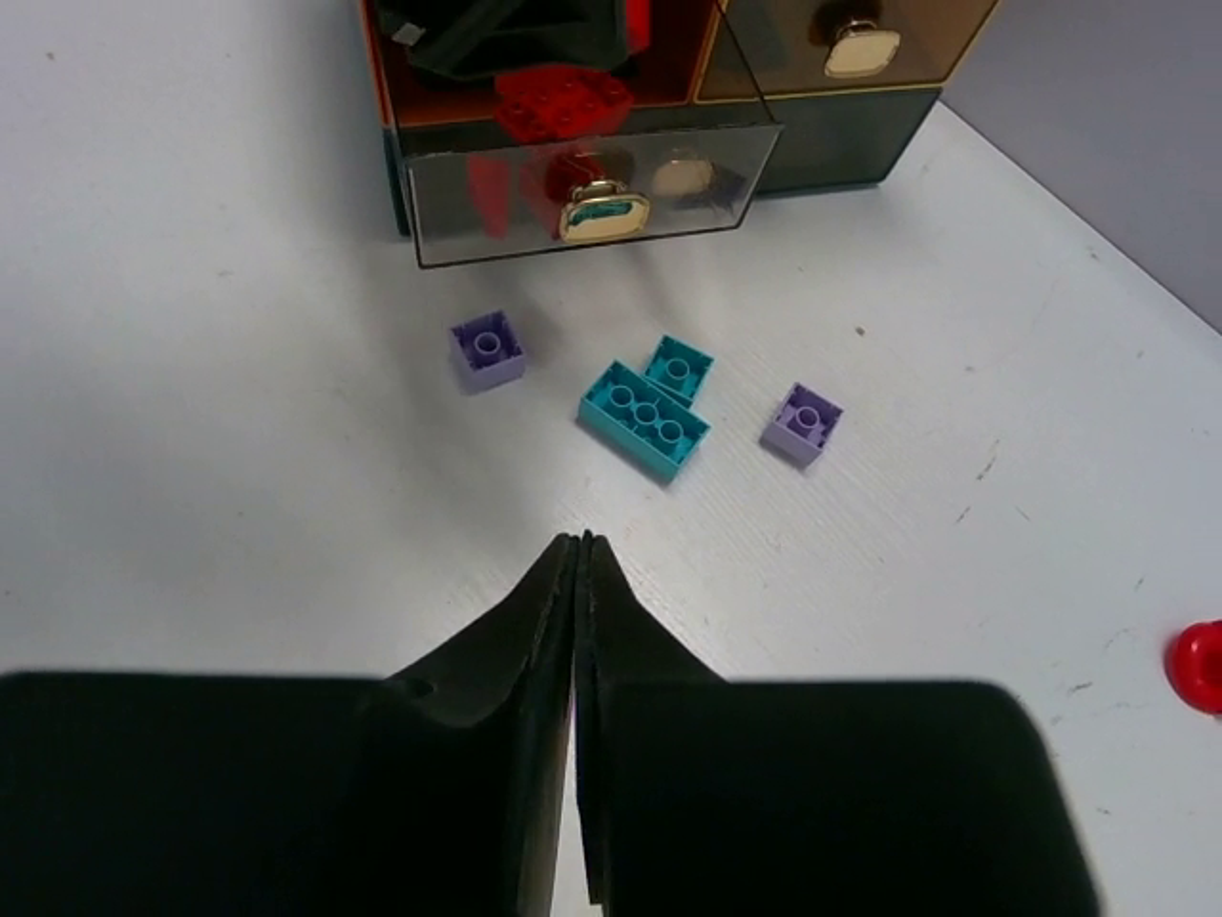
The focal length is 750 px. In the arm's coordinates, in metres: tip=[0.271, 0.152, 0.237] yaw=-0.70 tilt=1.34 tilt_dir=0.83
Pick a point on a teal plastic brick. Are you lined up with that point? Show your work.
Teal plastic brick: pixel (631, 411)
Going straight down, the gripper lands at: (522, 713)
Offset right in the image ≈ 0.049 m
Offset up in the image ≈ 0.155 m
Image right, in the arm's axes = (cos(yaw), sin(yaw)) = (cos(-0.70), sin(-0.70)) = (0.765, -0.644)
Image up, in the arm's axes = (-sin(yaw), cos(yaw)) = (0.644, 0.765)
Move = offset right * image right + offset up * image up = 0.049 * (0.765, -0.644) + 0.155 * (0.644, 0.765) = (0.137, 0.087) m
Goal = tip + move = (0.271, 0.152) + (0.137, 0.087) = (0.408, 0.239) m
Length of the move = sqrt(0.137^2 + 0.087^2) = 0.162 m
Lined up (within 0.02 m)? 0.162 >= 0.02, so no
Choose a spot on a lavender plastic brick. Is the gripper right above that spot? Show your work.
Lavender plastic brick: pixel (808, 419)
Going straight down, the gripper lands at: (522, 713)
Offset right in the image ≈ 0.149 m
Offset up in the image ≈ 0.158 m
Image right, in the arm's axes = (cos(yaw), sin(yaw)) = (cos(-0.70), sin(-0.70)) = (0.765, -0.644)
Image up, in the arm's axes = (-sin(yaw), cos(yaw)) = (0.644, 0.765)
Move = offset right * image right + offset up * image up = 0.149 * (0.765, -0.644) + 0.158 * (0.644, 0.765) = (0.216, 0.025) m
Goal = tip + move = (0.271, 0.152) + (0.216, 0.025) = (0.487, 0.177) m
Length of the move = sqrt(0.216^2 + 0.025^2) = 0.217 m
Lined up (within 0.02 m)? 0.217 >= 0.02, so no
